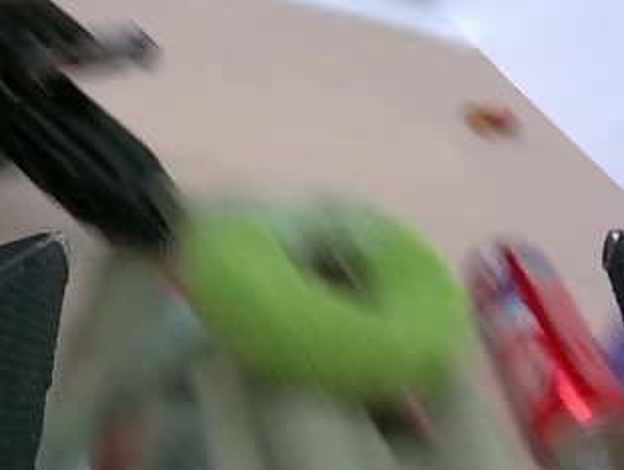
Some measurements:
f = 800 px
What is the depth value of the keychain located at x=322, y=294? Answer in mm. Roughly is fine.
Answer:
About 183 millimetres.
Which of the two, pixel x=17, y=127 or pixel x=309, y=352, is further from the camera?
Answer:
Pixel x=17, y=127.
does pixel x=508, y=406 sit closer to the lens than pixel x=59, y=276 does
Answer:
No.
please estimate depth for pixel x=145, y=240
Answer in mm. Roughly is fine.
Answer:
About 248 millimetres.
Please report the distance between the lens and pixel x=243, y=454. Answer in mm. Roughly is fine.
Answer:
About 183 millimetres.
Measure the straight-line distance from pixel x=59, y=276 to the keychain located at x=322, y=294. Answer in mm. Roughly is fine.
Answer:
About 90 millimetres.
